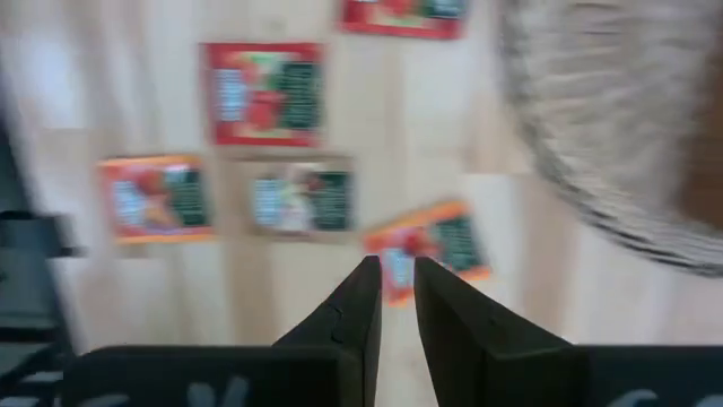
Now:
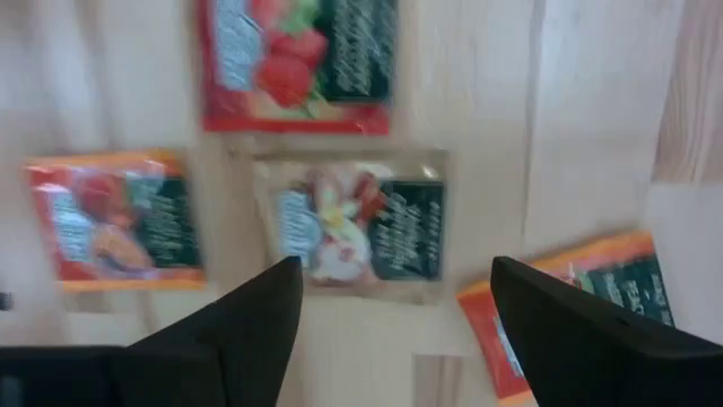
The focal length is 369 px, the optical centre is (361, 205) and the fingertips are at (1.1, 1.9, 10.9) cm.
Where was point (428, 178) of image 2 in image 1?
[343, 171]
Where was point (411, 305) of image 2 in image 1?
[335, 245]
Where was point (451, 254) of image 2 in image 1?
[356, 215]
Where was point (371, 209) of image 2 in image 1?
[311, 189]
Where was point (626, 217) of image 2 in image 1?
[450, 192]
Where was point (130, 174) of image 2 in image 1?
[167, 169]
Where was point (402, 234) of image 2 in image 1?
[329, 203]
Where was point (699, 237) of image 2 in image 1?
[489, 204]
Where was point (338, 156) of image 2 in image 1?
[292, 159]
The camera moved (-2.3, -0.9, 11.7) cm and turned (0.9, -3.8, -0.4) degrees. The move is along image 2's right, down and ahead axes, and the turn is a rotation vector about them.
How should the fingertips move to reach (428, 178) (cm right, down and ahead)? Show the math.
In image 1: (343, 171)
Lens distortion: small
With the camera's turn undone = (343, 171) rotated by (-0.9, 3.8, 0.4) degrees = (368, 177)
Shift in x = 368 − 428 = -60 px
Pixels from centre = 368 − 361 = 7 px
Depth = (focal length × move right − pixels from centre × move ahead) / shift = (369 × (-2.3) − 7 × 11.7) / (-60) = (-848.7 − 81.9) / (-60) = -930.6 / (-60) = 15.5 cm
Right of the camera = (x − centre x) × depth / focal length = (428 − 361) × 15.5 / 369 = 2.8 cm
Down from the camera = (y − centre y) × depth / focal length = (178 − 205) × 15.5 / 369 = -1.1 cm
From the fingertips = (right, down, depth) − fingertips = (2.8, -1.1, 15.5) − (1.1, 1.9, 10.9) = (1.7, -3.0, 4.6) cm
Is that point where the fingertips would close? no
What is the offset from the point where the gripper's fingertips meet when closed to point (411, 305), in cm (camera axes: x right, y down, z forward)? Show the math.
In image 1: (335, 245)
Lens distortion: small
With the camera's turn undone = (335, 245) rotated by (-0.9, 3.8, 0.4) degrees = (359, 251)
Shift in y = 251 − 305 = -54 px
Pixels from centre = 251 − 205 = 46 px
Depth = (focal length × move down − pixels from centre × move ahead) / shift = (369 × (-0.9) − 46 × 11.7) / (-54) = (-332.1 − 538.2) / (-54) = -870.3 / (-54) = 16.1 cm
Right of the camera = (x − centre x) × depth / focal length = (411 − 361) × 16.1 / 369 = 2.2 cm
Down from the camera = (y − centre y) × depth / focal length = (305 − 205) × 16.1 / 369 = 4.4 cm
From the fingertips = (right, down, depth) − fingertips = (2.2, 4.4, 16.1) − (1.1, 1.9, 10.9) = (1.1, 2.5, 5.2) cm
Is that point where the fingertips would close? no
